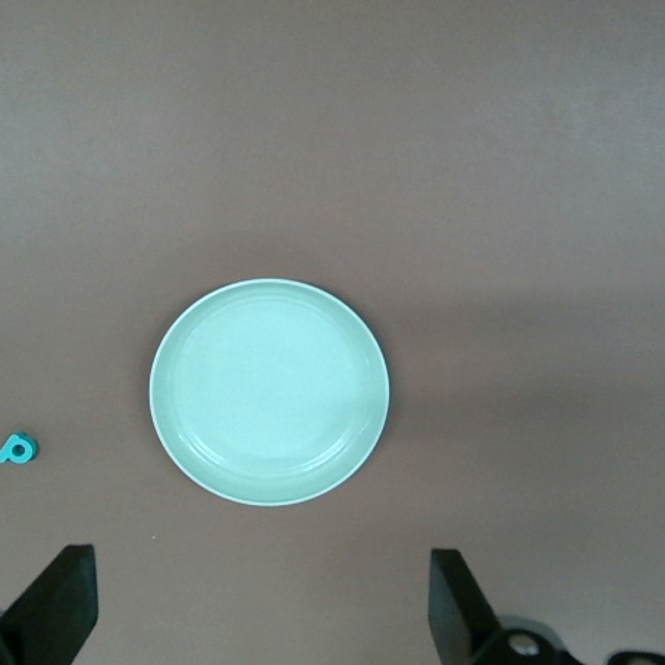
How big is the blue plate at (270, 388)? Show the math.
Actual size ≈ 20.0 cm
Edges: (150, 392), (388, 392)
Size in pixels = 388 - 150 = 238 px
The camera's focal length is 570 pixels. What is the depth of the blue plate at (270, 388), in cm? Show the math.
Depth = focal length × actual size / size in pixels = 570 × 20.0 / 238 = 47.9 cm
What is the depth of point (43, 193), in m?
0.450
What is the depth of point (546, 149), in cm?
45.8
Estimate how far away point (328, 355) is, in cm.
49.0
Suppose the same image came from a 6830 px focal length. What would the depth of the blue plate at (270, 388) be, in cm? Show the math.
Depth = focal length × actual size / size in pixels = 6830 × 20.0 / 238 = 573.9 cm
